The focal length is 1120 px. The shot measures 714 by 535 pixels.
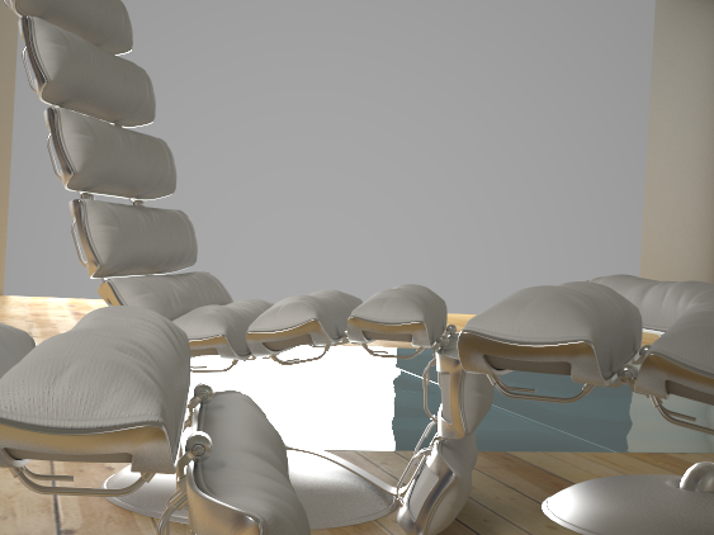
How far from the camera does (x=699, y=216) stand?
860 centimetres

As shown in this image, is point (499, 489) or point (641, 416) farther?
point (641, 416)

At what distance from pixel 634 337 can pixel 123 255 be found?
888mm

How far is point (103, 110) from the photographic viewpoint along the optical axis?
7.01 ft

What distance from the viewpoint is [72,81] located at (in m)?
1.91

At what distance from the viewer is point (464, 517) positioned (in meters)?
1.99

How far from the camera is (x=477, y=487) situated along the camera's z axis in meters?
2.25

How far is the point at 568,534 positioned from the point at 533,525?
0.23 feet

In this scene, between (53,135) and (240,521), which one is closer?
(240,521)

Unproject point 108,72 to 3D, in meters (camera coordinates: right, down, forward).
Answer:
(-0.46, -0.36, 2.05)

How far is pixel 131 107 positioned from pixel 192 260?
1.12ft

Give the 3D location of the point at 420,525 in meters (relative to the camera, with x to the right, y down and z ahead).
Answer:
(0.10, 0.40, 1.76)

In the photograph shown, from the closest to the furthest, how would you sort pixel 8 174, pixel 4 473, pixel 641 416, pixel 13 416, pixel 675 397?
pixel 13 416, pixel 4 473, pixel 641 416, pixel 675 397, pixel 8 174

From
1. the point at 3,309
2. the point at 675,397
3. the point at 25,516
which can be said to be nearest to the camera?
the point at 25,516

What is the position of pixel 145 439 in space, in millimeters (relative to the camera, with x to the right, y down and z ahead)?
(-130, 106, 689)

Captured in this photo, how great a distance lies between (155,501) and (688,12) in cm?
756

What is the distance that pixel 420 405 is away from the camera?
3.35 metres

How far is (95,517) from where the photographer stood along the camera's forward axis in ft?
5.98

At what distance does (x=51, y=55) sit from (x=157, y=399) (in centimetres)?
128

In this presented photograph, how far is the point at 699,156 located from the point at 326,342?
7.29m

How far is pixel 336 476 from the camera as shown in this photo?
2026mm

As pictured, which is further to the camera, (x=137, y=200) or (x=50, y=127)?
(x=137, y=200)

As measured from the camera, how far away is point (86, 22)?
213 centimetres
